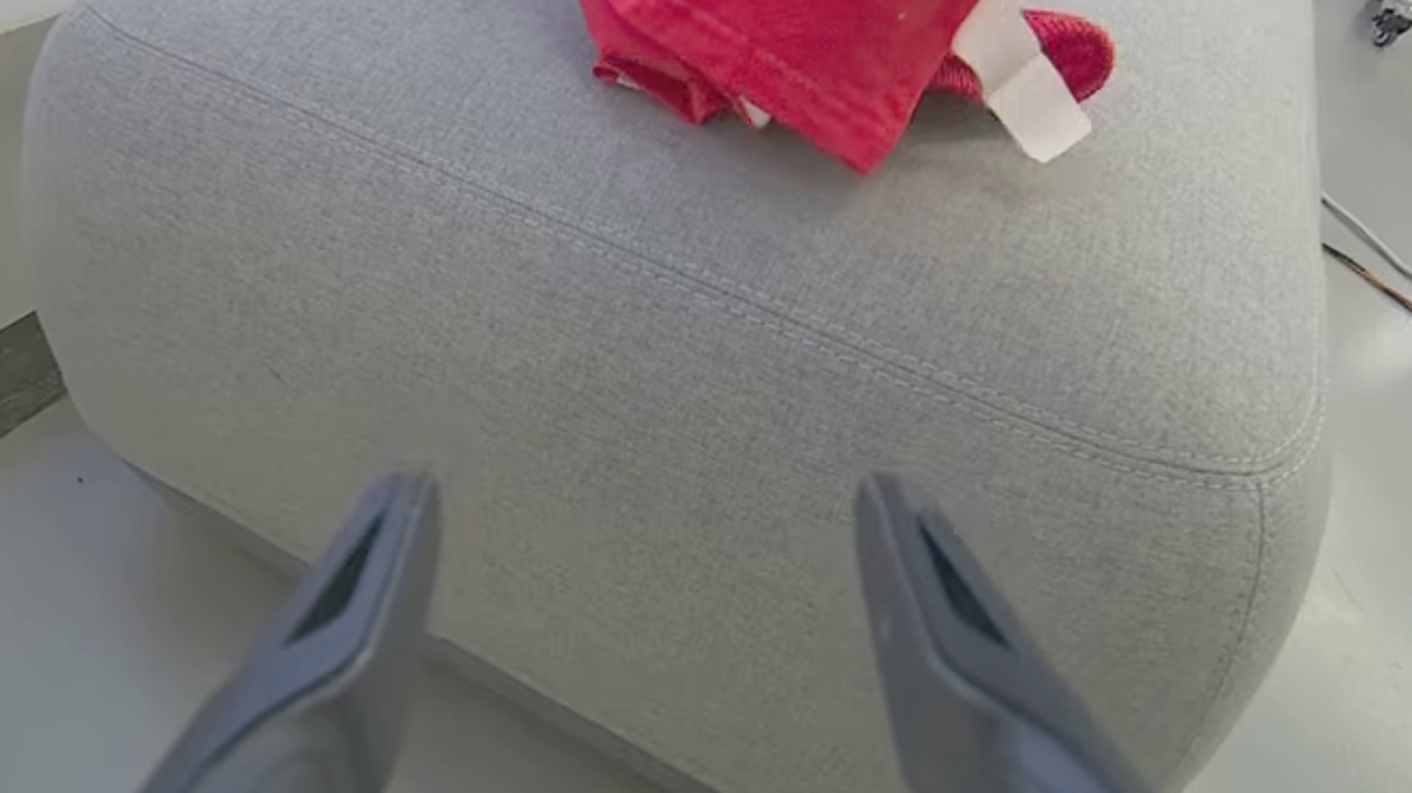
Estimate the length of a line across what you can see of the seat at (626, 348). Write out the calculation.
Physical span ≈ 51.8 cm
Edges: (52, 348), (1327, 348)
Apparent span = 1327 - 52 = 1275 px
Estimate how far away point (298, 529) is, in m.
0.468
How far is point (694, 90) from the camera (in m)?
0.357
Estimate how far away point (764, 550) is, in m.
0.348
